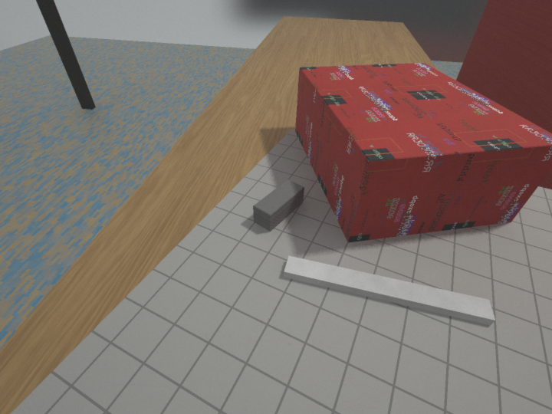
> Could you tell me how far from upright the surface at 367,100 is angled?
90°
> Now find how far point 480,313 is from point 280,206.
21 centimetres
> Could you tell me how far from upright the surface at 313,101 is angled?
0°
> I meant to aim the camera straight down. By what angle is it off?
49°
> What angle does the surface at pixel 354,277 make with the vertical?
90°
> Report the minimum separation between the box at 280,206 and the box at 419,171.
3 centimetres
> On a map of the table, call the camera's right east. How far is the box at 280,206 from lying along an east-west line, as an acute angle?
52°
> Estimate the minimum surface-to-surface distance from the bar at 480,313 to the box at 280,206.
4 centimetres
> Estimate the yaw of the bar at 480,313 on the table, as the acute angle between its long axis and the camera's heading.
76°
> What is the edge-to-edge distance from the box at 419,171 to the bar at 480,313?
4 centimetres
